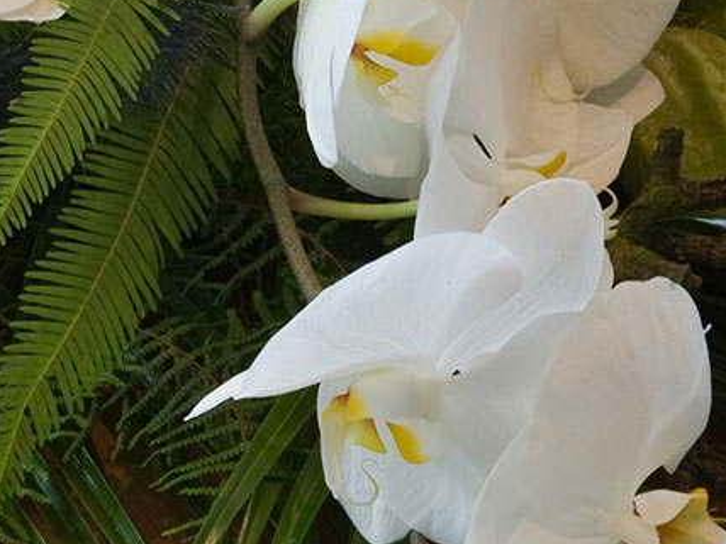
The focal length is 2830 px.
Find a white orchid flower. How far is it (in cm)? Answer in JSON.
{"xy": [435, 360], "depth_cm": 66.4}
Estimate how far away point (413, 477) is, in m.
0.686
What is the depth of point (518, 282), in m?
0.650
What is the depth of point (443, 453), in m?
0.677
